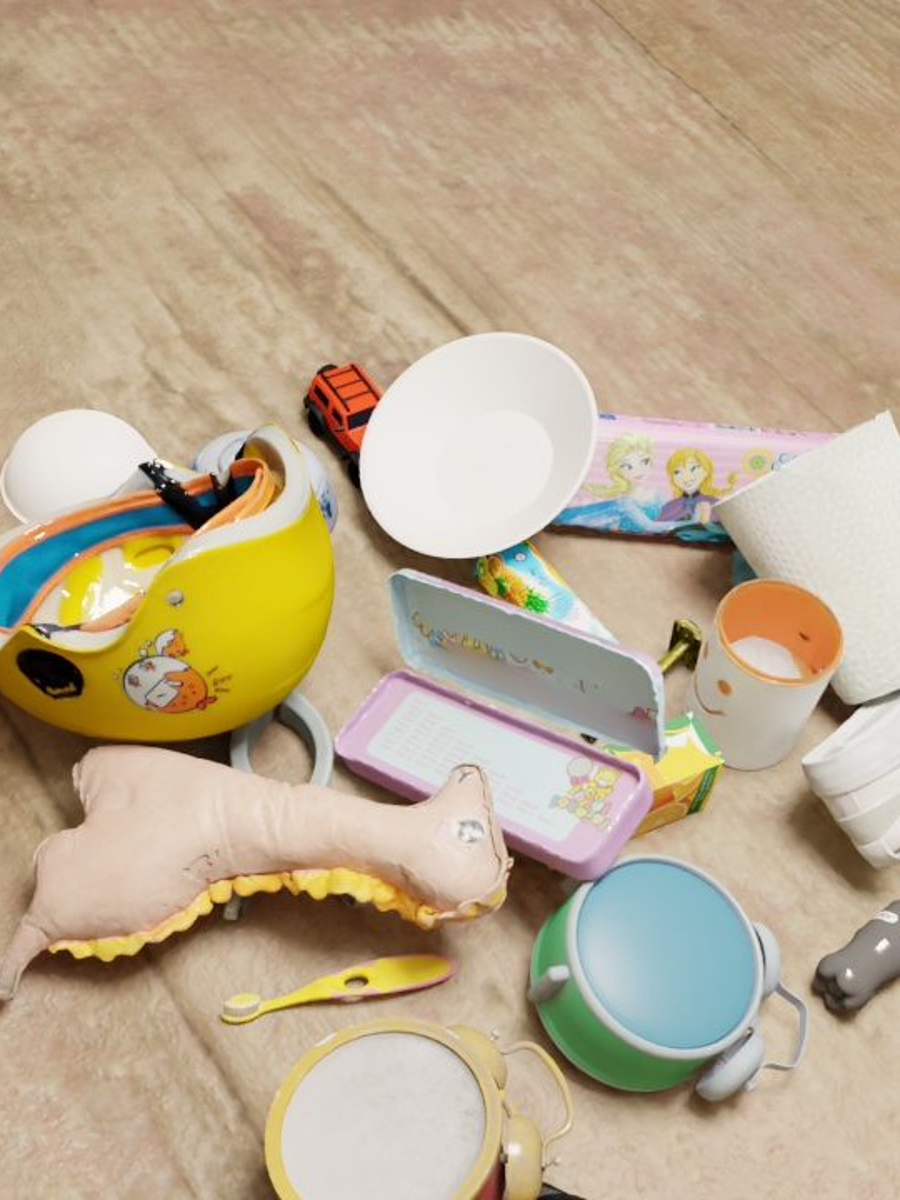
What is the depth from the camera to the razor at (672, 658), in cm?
102.4
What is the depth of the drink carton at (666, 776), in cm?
95.1
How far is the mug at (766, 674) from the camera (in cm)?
99.5
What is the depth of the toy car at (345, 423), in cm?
111.9
